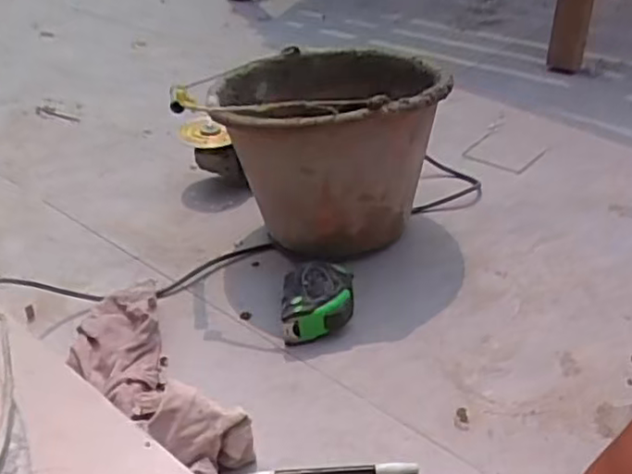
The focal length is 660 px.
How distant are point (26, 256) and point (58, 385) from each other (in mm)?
358

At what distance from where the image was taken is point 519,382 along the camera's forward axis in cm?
64.1

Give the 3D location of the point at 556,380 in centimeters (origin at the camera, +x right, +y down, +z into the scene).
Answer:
(23.5, 14.0, 64.2)

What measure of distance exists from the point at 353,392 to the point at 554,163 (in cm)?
54.0

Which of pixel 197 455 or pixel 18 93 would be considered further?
pixel 18 93

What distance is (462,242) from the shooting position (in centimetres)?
83.1

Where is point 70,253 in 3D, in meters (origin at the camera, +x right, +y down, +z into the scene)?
(-0.314, 0.021, 0.839)

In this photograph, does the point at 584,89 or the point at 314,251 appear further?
the point at 584,89

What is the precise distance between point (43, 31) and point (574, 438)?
1.371 metres

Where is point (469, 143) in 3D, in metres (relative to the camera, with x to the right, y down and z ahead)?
(0.240, -0.145, 1.024)

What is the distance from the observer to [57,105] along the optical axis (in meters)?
1.175

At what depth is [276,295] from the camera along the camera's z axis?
736 mm

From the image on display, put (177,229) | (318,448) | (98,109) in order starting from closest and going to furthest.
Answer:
(318,448) → (177,229) → (98,109)

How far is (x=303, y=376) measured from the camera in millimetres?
661

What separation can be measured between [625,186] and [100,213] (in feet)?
2.379

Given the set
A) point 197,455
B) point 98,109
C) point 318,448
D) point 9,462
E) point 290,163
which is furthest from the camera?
point 98,109

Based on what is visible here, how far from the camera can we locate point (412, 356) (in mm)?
671

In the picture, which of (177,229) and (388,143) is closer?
(388,143)

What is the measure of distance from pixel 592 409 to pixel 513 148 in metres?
0.510

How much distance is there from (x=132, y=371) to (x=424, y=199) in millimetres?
450

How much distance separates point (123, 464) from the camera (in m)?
0.465

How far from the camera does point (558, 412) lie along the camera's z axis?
0.611m

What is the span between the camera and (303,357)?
2.229 feet
